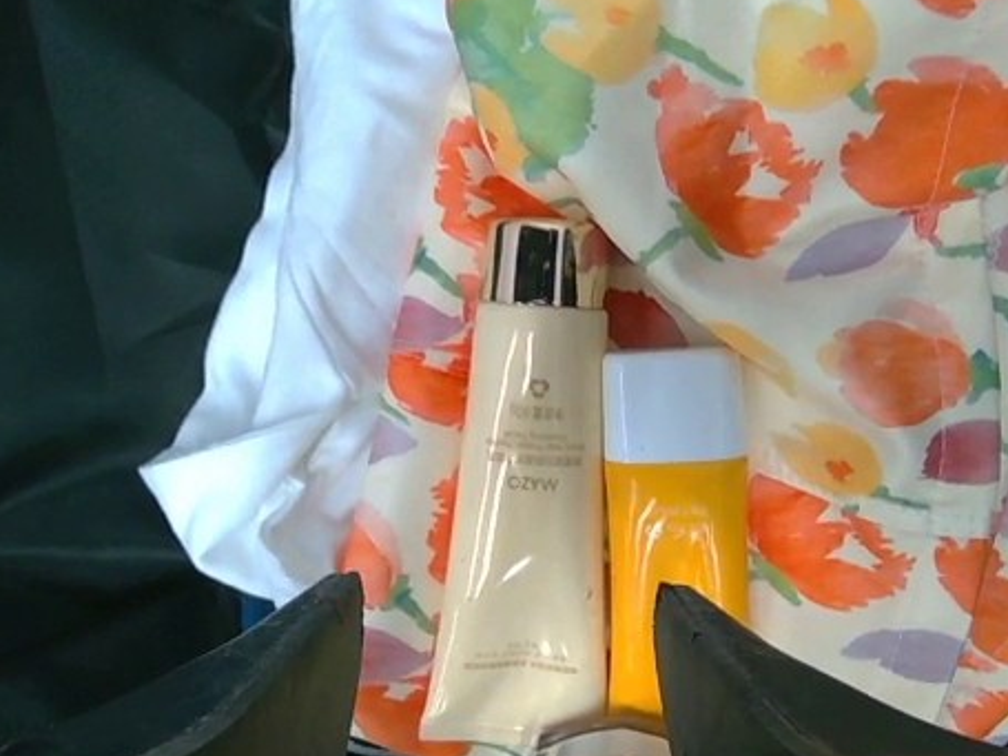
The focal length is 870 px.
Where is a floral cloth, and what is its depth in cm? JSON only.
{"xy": [869, 185], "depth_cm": 19.9}
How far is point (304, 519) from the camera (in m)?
0.237
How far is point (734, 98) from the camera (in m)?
0.204
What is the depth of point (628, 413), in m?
0.215
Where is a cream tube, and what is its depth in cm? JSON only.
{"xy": [519, 517], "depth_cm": 22.2}
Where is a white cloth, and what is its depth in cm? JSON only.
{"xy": [340, 227], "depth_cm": 23.3}
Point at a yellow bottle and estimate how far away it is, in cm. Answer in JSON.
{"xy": [674, 537], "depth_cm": 21.6}
